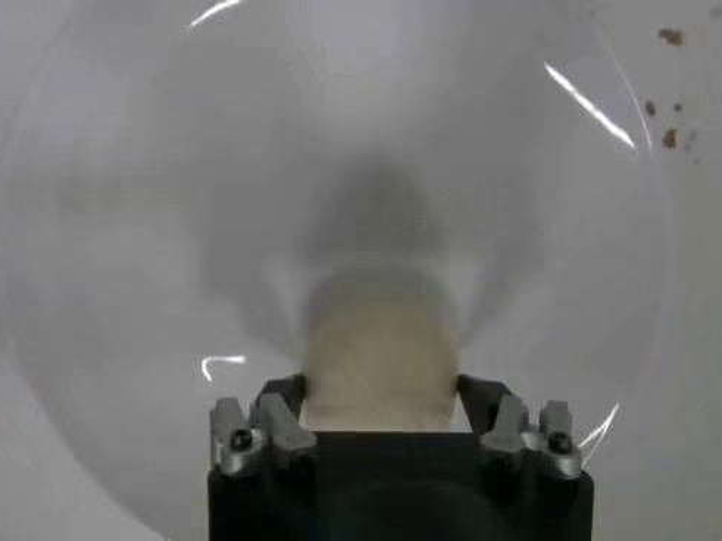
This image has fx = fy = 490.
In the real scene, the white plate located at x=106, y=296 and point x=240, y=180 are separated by 0.083 meters, point to point.
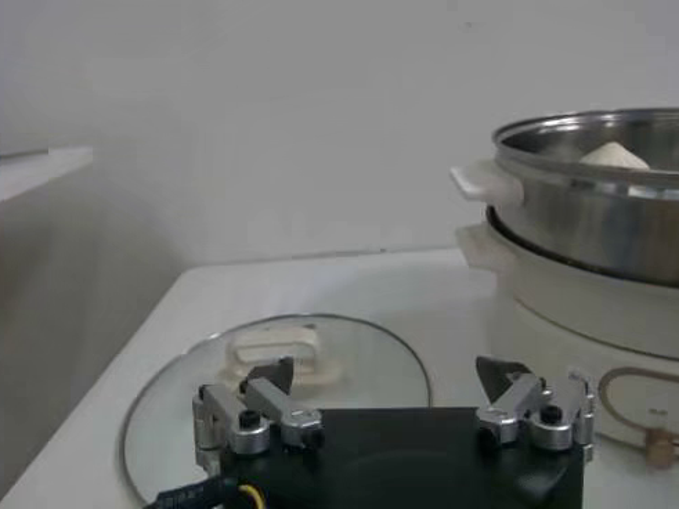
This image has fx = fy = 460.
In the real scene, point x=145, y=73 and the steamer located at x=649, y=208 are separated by 0.631 meters, point to point.
